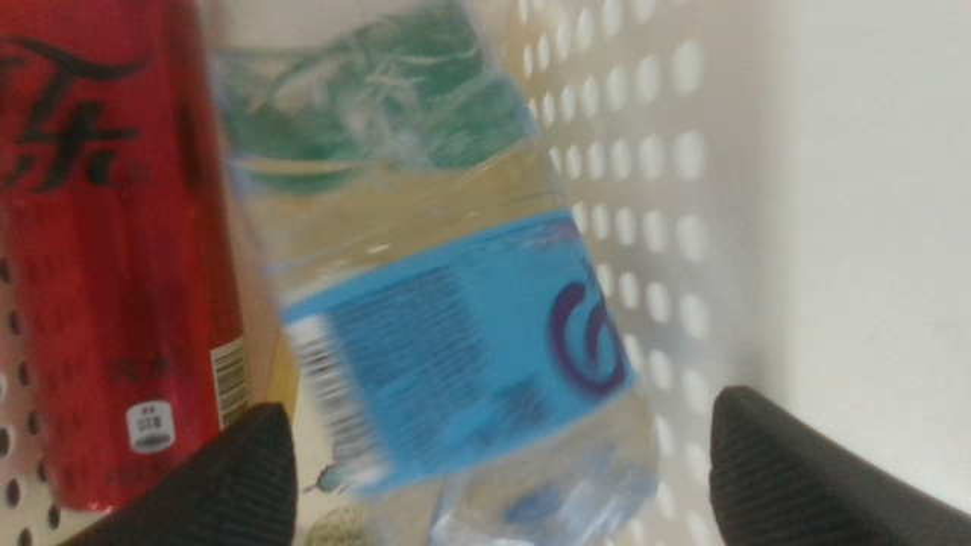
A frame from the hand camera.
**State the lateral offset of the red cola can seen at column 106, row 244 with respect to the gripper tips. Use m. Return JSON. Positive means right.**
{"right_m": -0.094}

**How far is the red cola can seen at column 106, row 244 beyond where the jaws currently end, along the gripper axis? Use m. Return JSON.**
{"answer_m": 0.056}

